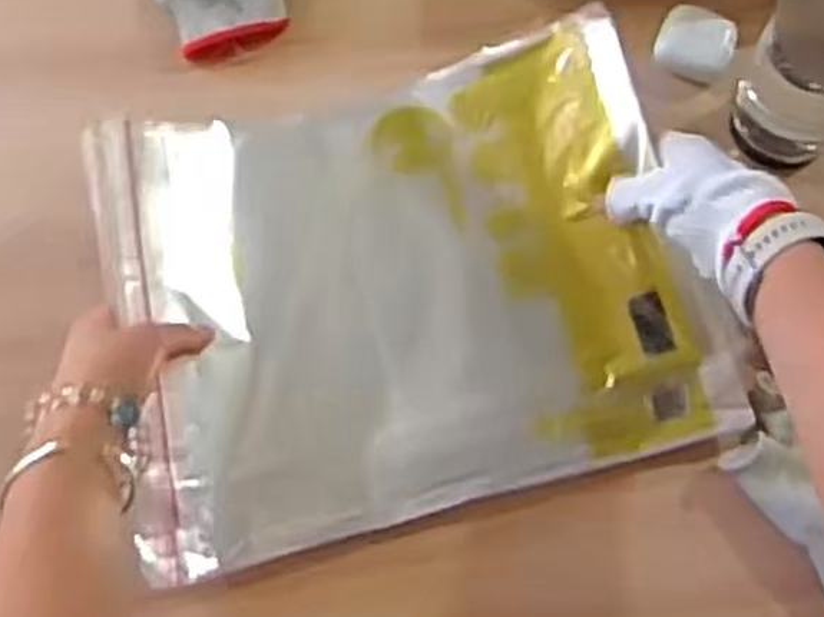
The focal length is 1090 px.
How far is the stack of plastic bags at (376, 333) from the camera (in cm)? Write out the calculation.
Edges: (136, 496), (734, 332)
Physical size ≈ 35.1 cm
Size in the image = √((734 - 136)² + (496 - 332)²) = 620 px
Distance from the camera = focal length × physical size / size in the image = 1090 × 35.1 / 620 = 61.7 cm
